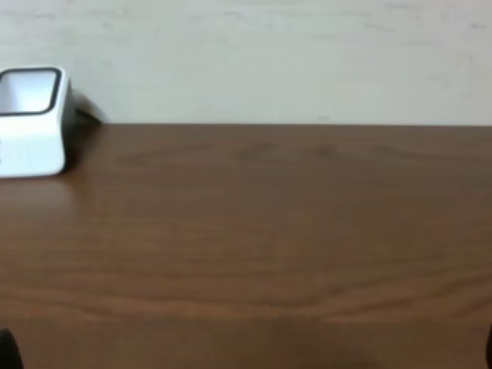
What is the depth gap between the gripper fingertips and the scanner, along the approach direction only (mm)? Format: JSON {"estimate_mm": 371}
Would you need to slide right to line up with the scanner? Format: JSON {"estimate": false}
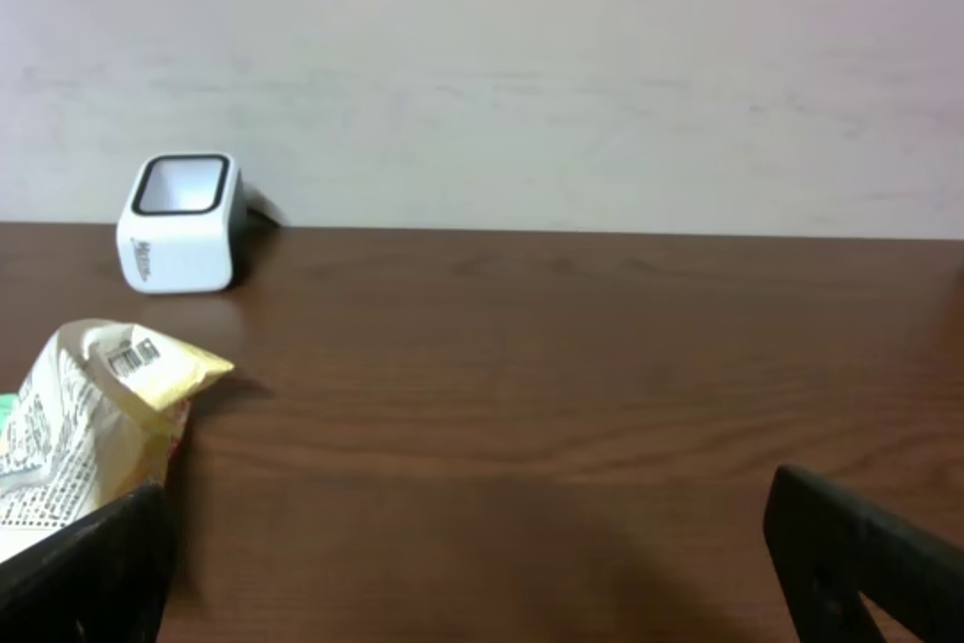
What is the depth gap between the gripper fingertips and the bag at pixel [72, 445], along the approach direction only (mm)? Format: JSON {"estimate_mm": 118}
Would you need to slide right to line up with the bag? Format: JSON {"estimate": false}
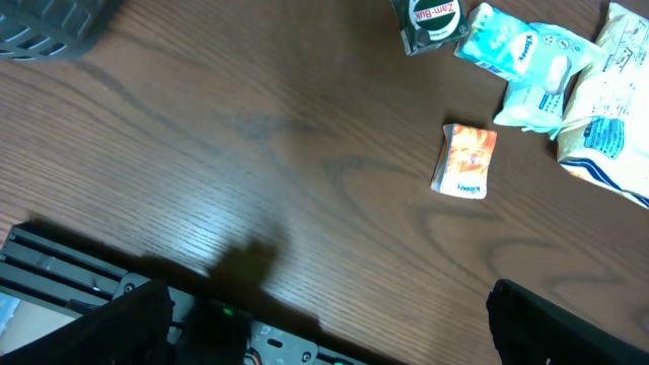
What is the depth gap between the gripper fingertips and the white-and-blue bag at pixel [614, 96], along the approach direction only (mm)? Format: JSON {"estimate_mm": 288}
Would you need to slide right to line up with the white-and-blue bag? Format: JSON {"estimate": true}
